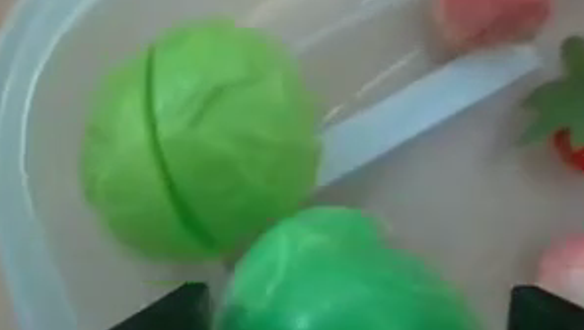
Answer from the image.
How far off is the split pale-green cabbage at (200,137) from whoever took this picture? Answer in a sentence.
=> From the viewpoint of this photo, the split pale-green cabbage at (200,137) is 4.8 inches away.
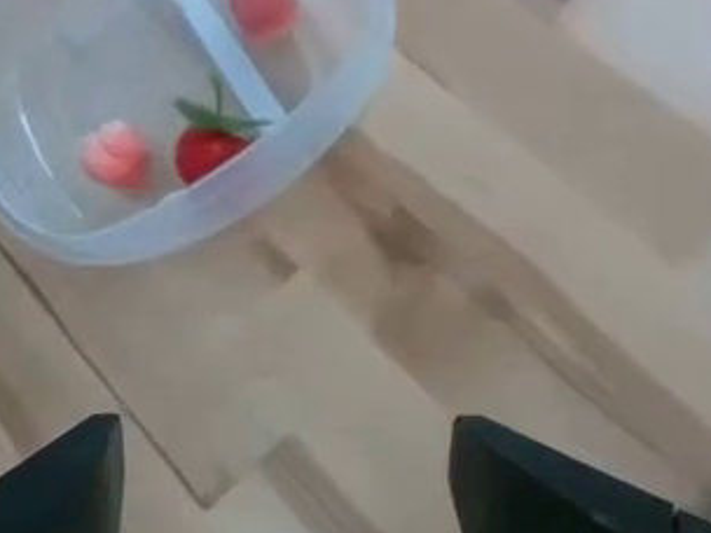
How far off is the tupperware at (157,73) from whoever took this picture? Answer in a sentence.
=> From the viewpoint of this photo, the tupperware at (157,73) is 13.0 inches away.
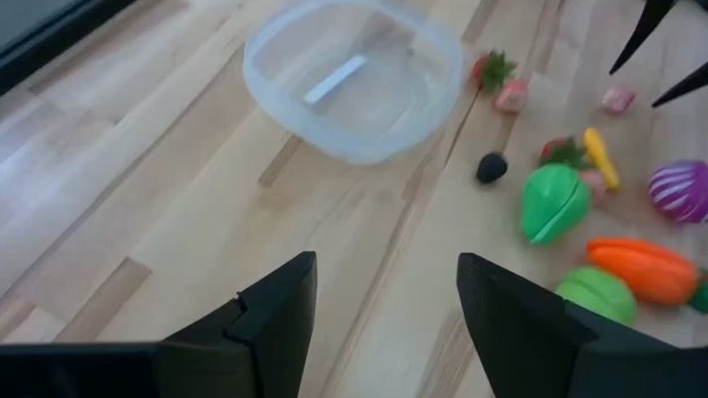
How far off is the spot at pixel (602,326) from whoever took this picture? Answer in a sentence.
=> From the viewpoint of this photo, the spot at pixel (602,326) is 2.5 inches away.
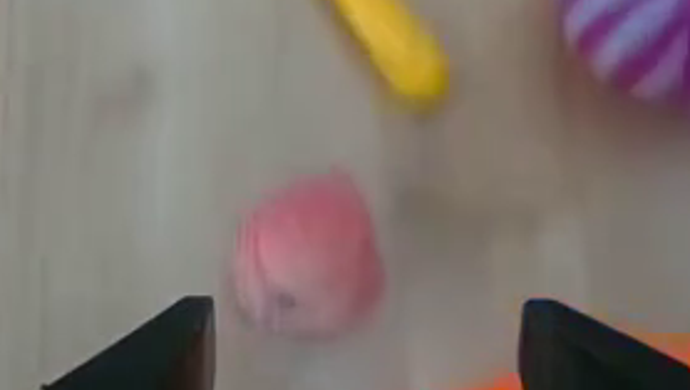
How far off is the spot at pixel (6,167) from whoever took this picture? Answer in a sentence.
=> From the viewpoint of this photo, the spot at pixel (6,167) is 6.5 inches away.
